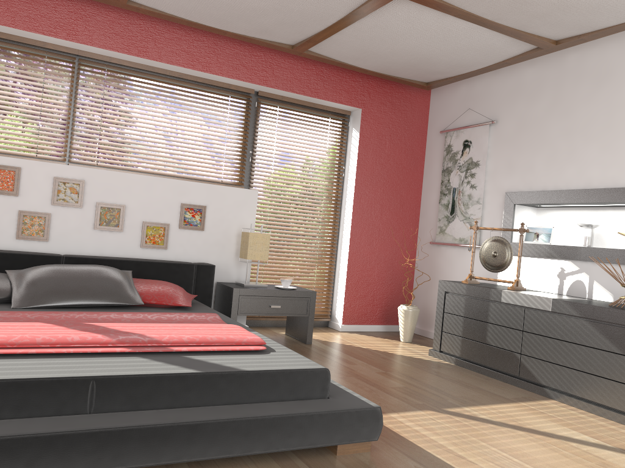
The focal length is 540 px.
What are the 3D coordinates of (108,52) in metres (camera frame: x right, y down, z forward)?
(-1.54, -1.37, 4.09)

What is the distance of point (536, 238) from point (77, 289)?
133 inches

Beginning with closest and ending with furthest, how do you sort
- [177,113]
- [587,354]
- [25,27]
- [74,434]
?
[74,434] < [587,354] < [25,27] < [177,113]

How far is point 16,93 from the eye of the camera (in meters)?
3.94

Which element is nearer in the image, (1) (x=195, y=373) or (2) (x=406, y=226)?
(1) (x=195, y=373)

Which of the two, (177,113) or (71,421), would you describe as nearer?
(71,421)

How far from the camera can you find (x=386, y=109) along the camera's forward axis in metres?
5.22

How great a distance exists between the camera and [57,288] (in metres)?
3.09

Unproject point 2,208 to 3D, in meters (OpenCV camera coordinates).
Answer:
(-2.10, -0.18, 3.66)

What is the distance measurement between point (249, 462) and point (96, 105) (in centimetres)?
320

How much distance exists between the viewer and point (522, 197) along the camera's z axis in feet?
14.2

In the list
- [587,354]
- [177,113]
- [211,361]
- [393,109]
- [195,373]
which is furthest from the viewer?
[393,109]

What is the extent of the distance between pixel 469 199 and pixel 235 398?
133 inches

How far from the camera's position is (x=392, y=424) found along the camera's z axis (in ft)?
8.38

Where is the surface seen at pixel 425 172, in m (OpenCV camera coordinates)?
(1.13, -0.62, 5.44)

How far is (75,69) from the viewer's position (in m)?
4.13

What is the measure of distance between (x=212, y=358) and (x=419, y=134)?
3822 mm

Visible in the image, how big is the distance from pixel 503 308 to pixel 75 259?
116 inches

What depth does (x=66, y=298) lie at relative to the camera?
308 centimetres

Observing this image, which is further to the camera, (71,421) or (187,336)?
(187,336)

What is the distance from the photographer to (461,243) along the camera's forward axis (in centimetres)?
488

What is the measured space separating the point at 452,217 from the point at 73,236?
3.22 m

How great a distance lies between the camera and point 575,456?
2.36 meters
